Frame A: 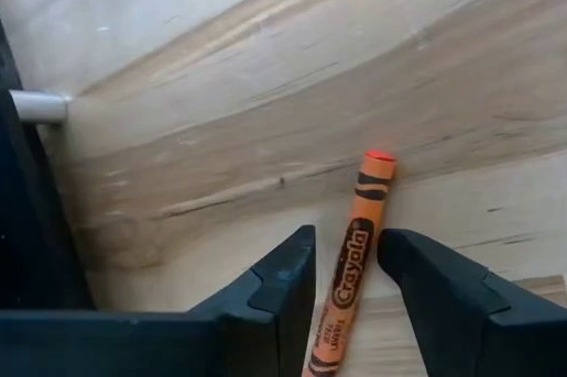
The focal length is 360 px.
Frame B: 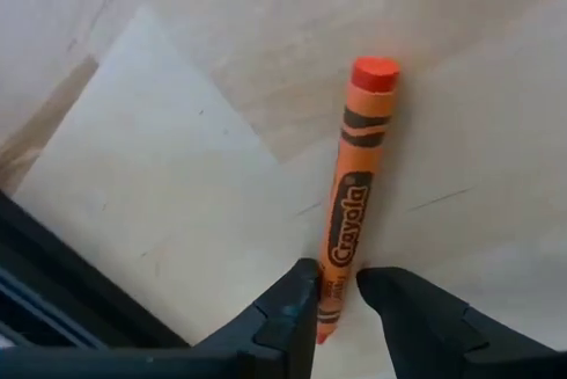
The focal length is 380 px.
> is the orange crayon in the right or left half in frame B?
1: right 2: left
1
